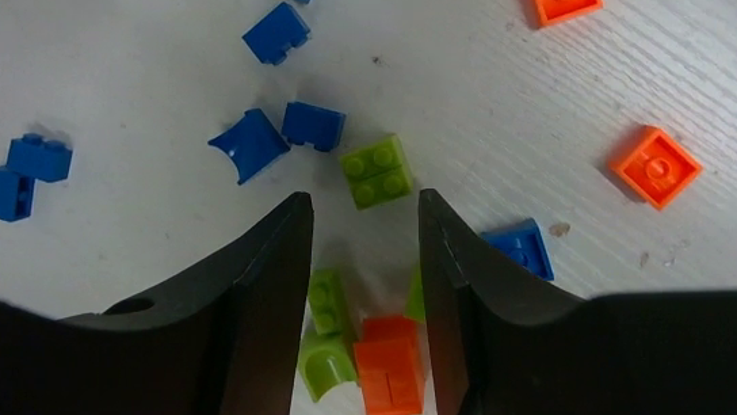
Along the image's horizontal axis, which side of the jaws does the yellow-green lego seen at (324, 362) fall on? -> Left.
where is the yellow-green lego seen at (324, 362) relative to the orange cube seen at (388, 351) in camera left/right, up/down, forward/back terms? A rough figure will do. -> Left: 18 millimeters; down: 6 millimeters; forward: 7 millimeters.
